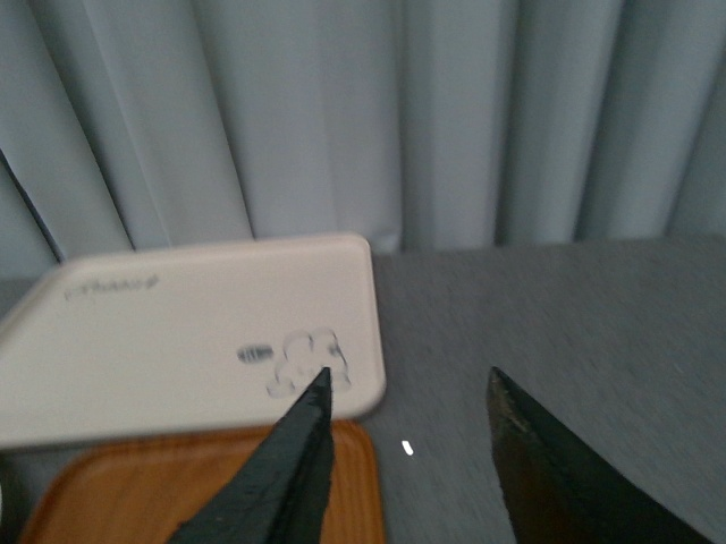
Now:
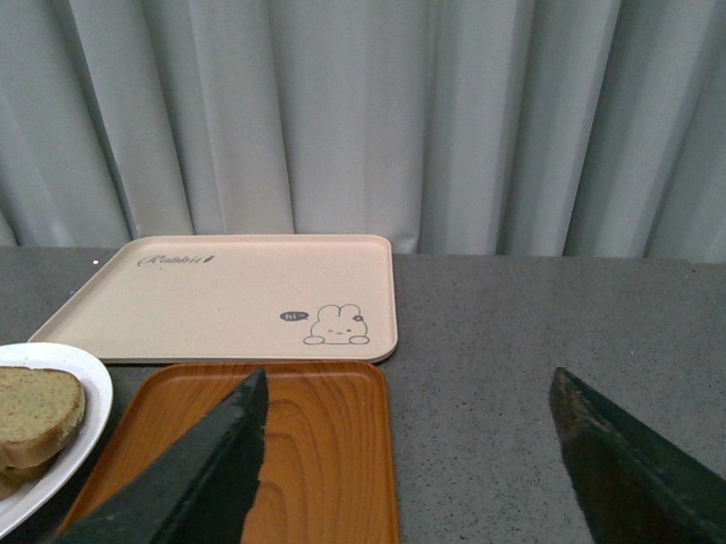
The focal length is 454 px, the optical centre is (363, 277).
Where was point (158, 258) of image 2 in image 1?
[89, 287]
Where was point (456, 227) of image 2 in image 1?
[446, 217]
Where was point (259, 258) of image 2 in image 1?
[212, 277]
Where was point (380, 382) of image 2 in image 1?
[367, 448]
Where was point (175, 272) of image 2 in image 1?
[109, 304]
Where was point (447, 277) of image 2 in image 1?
[440, 281]
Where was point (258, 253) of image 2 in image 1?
[210, 269]
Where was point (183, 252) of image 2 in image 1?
[120, 275]
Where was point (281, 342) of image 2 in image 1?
[239, 395]
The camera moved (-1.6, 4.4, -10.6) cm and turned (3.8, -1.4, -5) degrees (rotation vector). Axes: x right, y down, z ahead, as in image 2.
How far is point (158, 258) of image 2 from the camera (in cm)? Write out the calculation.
Same point in image 1: (89, 287)
Lens distortion: small
With the camera's turn undone = (89, 287) rotated by (-3.8, 1.4, 5) degrees = (102, 294)
Disparity in x = 102 - 158 = -56 px
Pixels from centre = 102 - 363 = -261 px
Depth = (focal length · move right - pixels from centre · move ahead) / disparity = (454 · (-1.6) - (-261) · (-10.6)) / (-56) = (-726.4 - 2766.6) / (-56) = -3493 / (-56) = 62.4 cm
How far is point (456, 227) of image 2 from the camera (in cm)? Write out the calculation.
Same point in image 1: (446, 217)
Lens distortion: small
With the camera's turn undone = (446, 217) rotated by (-3.8, 1.4, 5) degrees = (461, 255)
Disparity in y = 255 - 227 = 28 px
Pixels from centre = 255 - 277 = -22 px
Depth = (focal length · move down - pixels from centre · move ahead) / disparity = (454 · 4.4 - (-22) · (-10.6)) / 28 = (1997.6 - 233.2) / 28 = 1764.4 / 28 = 63.0 cm
